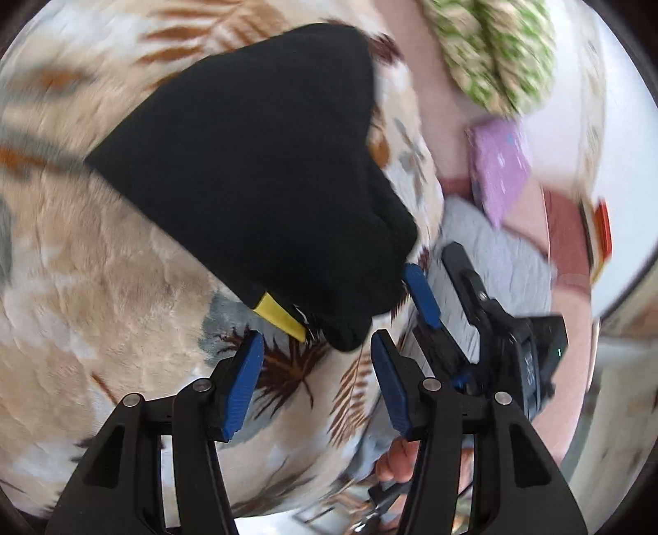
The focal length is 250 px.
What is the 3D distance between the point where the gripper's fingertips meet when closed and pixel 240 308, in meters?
0.06

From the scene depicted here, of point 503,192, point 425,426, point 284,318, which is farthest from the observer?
point 503,192

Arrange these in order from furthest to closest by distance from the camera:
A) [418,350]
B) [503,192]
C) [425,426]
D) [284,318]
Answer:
1. [503,192]
2. [418,350]
3. [284,318]
4. [425,426]

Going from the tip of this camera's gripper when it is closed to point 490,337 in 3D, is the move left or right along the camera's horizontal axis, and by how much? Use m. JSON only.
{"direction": "right", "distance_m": 0.106}

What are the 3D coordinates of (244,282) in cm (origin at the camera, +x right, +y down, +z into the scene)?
(-4.4, 0.8, 15.0)

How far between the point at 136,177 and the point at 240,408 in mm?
109

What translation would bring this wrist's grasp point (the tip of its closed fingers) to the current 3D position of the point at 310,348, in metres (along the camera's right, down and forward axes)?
(-0.005, 0.036, 0.090)

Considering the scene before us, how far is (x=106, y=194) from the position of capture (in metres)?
0.08

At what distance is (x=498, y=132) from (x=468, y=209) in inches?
7.64

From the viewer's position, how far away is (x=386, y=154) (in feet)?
0.96

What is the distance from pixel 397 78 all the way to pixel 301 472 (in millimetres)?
562

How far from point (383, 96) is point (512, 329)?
12.58 inches

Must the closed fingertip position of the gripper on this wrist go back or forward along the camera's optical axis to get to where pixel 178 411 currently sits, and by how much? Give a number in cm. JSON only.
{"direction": "back", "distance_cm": 7.2}

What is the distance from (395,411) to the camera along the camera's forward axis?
0.07 m

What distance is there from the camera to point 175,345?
122 mm

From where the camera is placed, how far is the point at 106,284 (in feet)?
0.29

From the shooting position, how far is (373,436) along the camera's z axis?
0.35 m

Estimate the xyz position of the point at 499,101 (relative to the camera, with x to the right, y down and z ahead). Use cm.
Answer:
(26.5, -24.4, 23.3)

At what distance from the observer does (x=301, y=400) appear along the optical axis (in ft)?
0.70

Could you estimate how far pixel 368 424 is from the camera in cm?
36.7

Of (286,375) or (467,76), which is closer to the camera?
(286,375)

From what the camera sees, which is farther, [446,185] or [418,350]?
[446,185]

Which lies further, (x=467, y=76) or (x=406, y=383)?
(x=467, y=76)

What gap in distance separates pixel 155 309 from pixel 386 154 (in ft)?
1.00

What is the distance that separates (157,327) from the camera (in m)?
0.11

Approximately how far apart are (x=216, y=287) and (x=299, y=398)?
0.14 m

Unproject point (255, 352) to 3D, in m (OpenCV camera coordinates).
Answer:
(-0.028, 0.038, 0.109)
